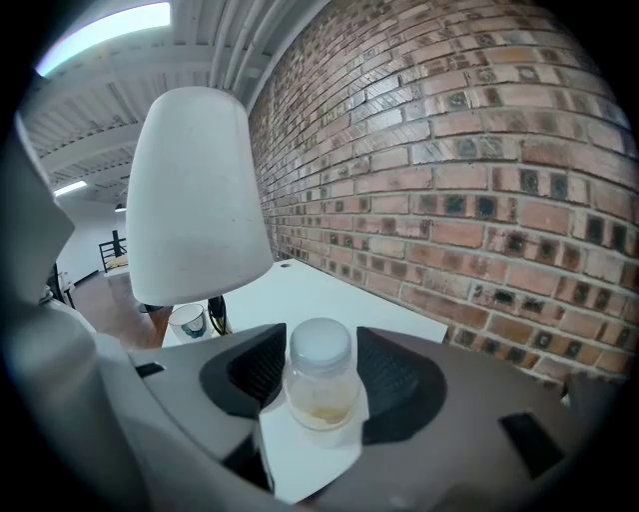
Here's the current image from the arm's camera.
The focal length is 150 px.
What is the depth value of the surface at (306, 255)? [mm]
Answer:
788 mm
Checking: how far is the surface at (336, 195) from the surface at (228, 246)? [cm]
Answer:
49.1 cm
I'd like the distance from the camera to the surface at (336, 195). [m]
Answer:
0.532 m
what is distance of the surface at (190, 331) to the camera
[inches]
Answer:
8.1 in
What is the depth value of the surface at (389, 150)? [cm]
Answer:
33.9 cm
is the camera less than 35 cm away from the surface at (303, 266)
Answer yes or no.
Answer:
no
